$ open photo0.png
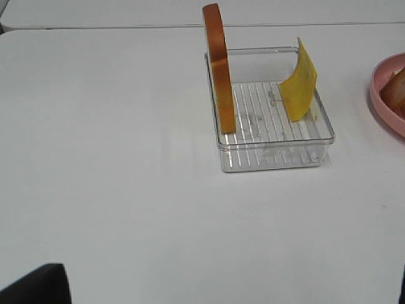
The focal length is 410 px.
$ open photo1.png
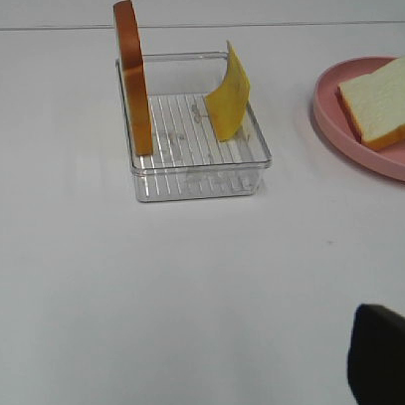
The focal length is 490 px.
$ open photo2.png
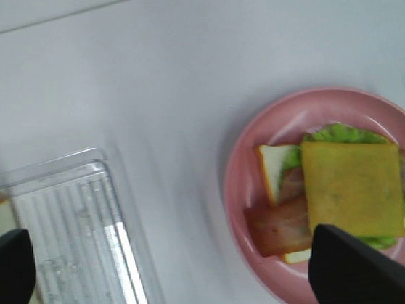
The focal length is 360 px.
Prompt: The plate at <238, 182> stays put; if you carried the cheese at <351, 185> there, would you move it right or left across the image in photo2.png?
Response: left

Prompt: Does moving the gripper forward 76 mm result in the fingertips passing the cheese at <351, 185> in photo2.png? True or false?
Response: false

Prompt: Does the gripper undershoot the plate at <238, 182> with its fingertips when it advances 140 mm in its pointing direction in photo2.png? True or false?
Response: true

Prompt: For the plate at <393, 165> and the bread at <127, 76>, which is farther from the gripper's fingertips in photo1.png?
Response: the plate

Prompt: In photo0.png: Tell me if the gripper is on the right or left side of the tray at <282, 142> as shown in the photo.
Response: left

